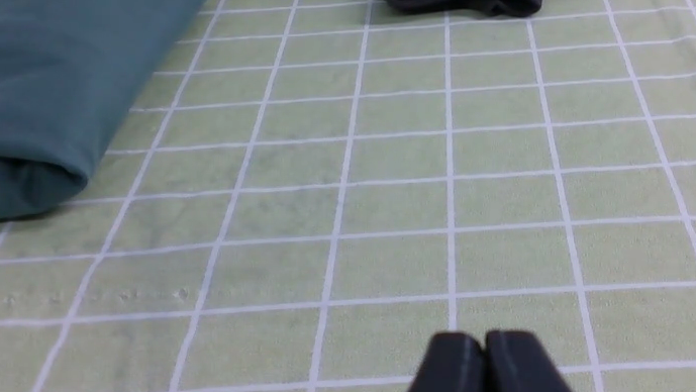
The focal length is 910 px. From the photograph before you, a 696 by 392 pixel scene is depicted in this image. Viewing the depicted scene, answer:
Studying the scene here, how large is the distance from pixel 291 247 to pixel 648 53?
0.23m

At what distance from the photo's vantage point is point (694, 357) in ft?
0.98

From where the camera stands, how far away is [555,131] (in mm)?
423

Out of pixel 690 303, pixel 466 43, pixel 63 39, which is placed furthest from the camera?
pixel 466 43

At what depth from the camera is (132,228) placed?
400 millimetres

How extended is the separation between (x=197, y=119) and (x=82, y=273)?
0.12 m

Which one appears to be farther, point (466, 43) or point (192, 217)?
point (466, 43)

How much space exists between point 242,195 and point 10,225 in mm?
96

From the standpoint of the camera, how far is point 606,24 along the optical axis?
1.655 feet

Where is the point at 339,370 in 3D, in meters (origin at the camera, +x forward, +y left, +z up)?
(0.320, 0.002, -0.060)

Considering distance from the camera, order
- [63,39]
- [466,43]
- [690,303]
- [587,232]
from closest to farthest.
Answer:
1. [690,303]
2. [587,232]
3. [63,39]
4. [466,43]

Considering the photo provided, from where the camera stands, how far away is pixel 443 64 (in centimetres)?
49.2

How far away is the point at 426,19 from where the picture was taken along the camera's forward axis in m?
0.54

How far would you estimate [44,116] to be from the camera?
40.1 cm

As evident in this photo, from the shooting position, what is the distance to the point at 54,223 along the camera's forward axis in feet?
1.34

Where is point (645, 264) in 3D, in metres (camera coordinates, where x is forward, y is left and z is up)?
(0.340, -0.113, -0.026)

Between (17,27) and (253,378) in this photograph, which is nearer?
(253,378)

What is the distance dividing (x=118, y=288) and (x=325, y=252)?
8.0cm

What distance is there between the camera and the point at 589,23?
0.51m

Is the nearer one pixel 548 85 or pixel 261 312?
pixel 261 312

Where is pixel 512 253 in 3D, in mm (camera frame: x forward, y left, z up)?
(358, -65, -23)

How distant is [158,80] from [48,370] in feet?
0.70

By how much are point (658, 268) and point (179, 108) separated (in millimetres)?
259
